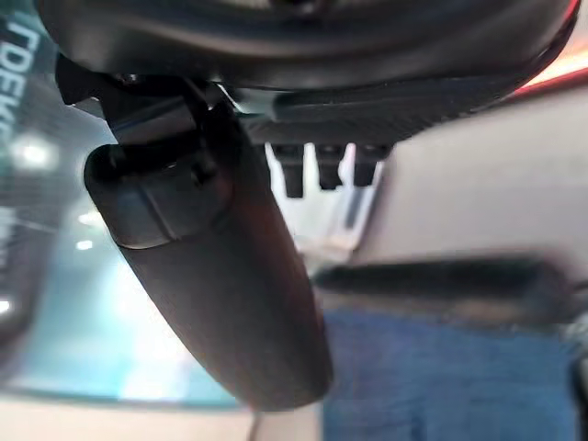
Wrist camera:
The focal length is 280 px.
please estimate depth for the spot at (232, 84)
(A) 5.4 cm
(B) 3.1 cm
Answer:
(A)
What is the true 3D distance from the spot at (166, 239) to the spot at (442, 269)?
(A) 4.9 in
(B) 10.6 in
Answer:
(A)
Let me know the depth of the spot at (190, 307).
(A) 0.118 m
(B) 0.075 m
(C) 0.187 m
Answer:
(B)
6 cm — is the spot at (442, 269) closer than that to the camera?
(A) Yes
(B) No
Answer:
(B)
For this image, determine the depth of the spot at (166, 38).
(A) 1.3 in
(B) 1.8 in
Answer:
(B)
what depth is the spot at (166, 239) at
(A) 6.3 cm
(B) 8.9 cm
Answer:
(A)
